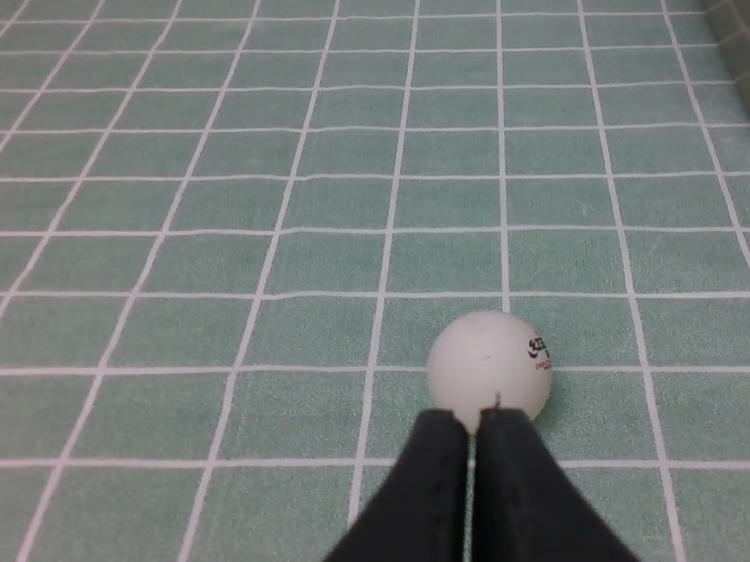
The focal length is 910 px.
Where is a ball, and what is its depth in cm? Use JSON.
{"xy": [490, 364], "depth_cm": 26.8}
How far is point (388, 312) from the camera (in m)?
0.327
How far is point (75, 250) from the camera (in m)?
0.359
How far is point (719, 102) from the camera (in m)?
0.430
